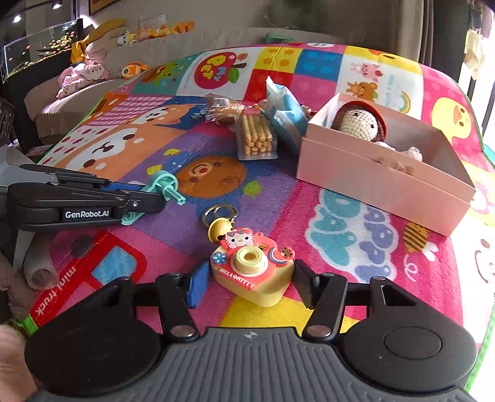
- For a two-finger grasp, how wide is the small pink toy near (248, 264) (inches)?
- approximately 1.9 in
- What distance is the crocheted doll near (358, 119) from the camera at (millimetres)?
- approximately 263 mm
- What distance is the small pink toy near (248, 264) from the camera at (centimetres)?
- approximately 12.0 cm
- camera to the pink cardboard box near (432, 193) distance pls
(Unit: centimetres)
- approximately 18.2 cm
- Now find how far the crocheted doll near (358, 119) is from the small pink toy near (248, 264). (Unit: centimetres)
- approximately 24.9 cm
